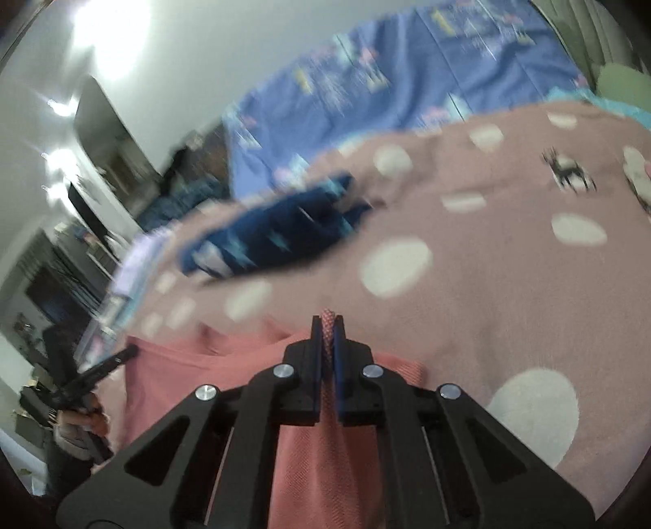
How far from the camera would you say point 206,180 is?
About 43.7 inches
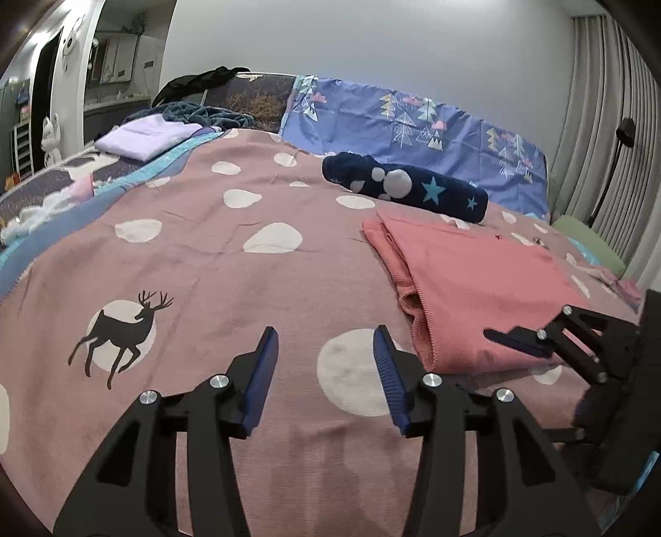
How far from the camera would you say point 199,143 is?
About 20.8 inches
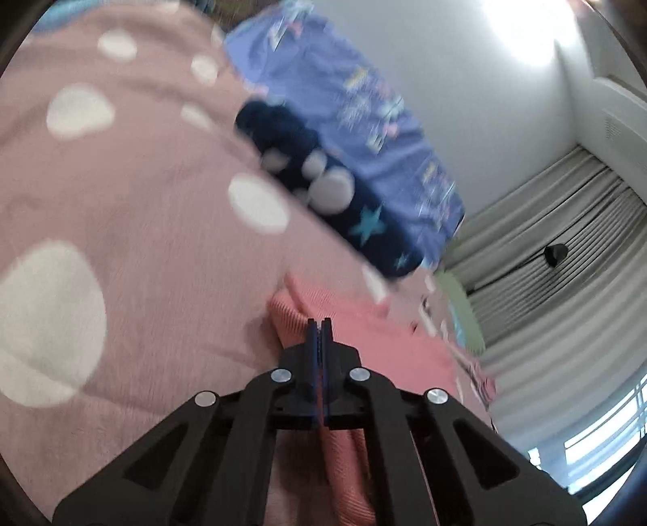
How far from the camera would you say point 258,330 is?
About 5.4 inches
